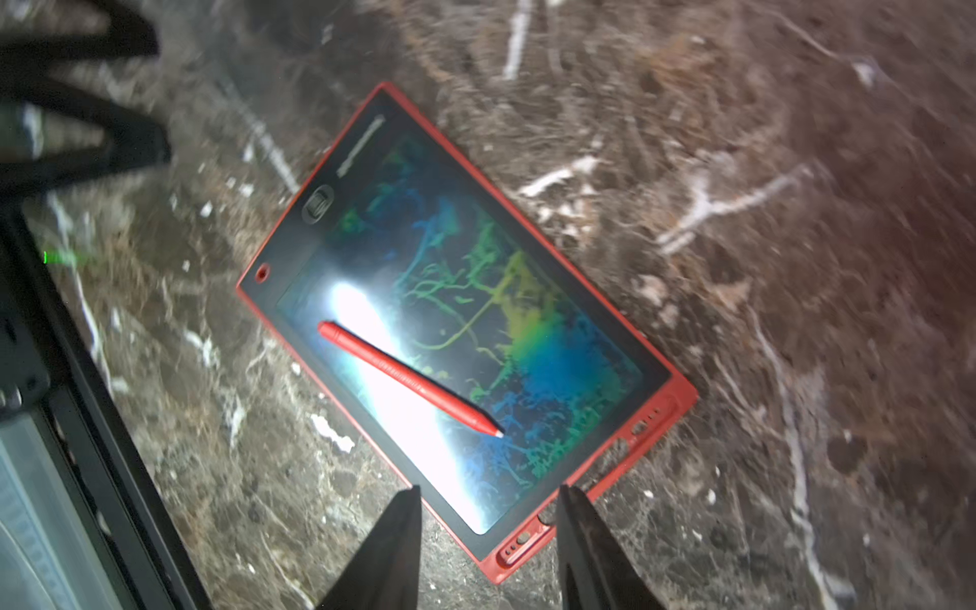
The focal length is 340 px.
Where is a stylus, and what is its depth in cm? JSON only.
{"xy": [337, 335], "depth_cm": 19.7}
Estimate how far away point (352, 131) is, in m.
0.195
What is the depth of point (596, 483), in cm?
17.7
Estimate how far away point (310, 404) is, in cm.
20.9
